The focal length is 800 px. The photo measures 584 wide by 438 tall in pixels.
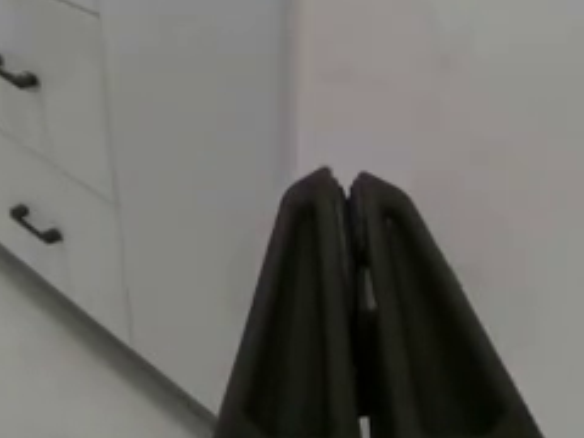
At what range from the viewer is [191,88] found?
2.424 ft

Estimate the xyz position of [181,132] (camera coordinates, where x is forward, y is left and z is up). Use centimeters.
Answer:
(78.0, 10.4, 8.3)

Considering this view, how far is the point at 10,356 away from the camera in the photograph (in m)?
1.073

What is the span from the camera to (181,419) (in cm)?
97.5

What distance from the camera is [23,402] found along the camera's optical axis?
3.293 ft

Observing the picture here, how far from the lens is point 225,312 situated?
0.833m

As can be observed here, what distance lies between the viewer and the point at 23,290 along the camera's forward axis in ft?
3.877

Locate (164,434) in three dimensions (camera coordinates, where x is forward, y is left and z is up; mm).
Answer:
(958, 149, -259)

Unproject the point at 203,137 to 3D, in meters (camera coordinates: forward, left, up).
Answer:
(0.751, 0.080, 0.076)

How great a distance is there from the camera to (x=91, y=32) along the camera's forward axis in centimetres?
83.6

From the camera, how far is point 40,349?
3.544 feet

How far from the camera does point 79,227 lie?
102.1cm
